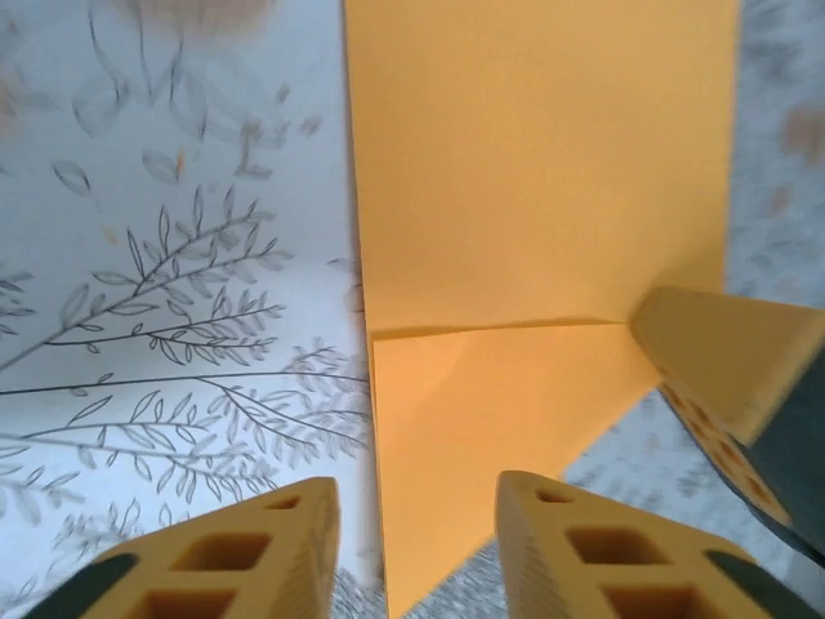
distance from camera to the orange sheet @ (543, 141): 15.7 cm.
the orange sheet @ (543, 141) offset from gripper (L/R): 3.9 cm right.
